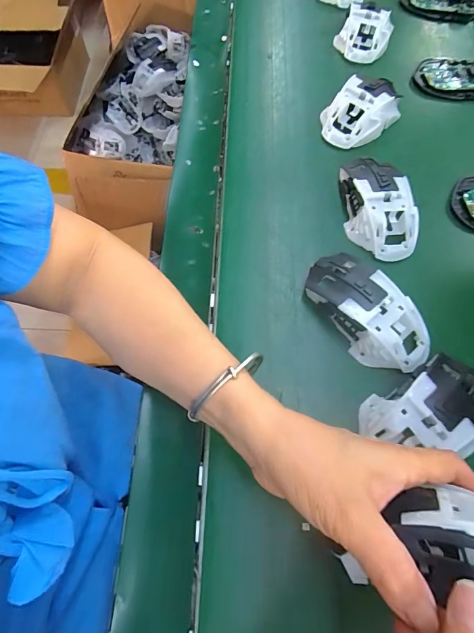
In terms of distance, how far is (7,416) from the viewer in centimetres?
23.0

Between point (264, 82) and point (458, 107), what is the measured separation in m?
0.241

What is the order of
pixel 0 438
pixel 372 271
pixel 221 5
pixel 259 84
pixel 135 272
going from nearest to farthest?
pixel 0 438 < pixel 135 272 < pixel 372 271 < pixel 259 84 < pixel 221 5

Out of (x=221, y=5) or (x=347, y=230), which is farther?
(x=221, y=5)

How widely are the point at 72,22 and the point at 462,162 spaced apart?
149.9cm

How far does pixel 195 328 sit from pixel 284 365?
9.7cm

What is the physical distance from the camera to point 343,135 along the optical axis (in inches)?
15.84

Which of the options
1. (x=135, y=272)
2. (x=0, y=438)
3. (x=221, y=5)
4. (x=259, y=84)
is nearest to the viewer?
(x=0, y=438)

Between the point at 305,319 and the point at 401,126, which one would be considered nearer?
the point at 305,319

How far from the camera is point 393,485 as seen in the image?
21.4 centimetres

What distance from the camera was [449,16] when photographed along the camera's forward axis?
1.613ft

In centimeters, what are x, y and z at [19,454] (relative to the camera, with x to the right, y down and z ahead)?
(-13.1, 8.1, 23.9)

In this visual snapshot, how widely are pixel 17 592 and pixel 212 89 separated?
1.600ft

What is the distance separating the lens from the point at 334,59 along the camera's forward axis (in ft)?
1.518

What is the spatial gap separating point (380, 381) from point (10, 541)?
0.273 m

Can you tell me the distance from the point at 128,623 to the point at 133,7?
1094 millimetres

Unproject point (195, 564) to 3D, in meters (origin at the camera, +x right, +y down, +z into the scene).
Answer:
(-0.028, 0.167, 0.282)

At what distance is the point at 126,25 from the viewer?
868 millimetres

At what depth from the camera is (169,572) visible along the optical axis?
27.7 cm

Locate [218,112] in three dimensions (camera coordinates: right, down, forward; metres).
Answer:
(-0.022, -0.238, 0.417)

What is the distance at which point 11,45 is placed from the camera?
1.234m

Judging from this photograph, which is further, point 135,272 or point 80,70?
point 80,70

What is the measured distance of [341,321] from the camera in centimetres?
33.0
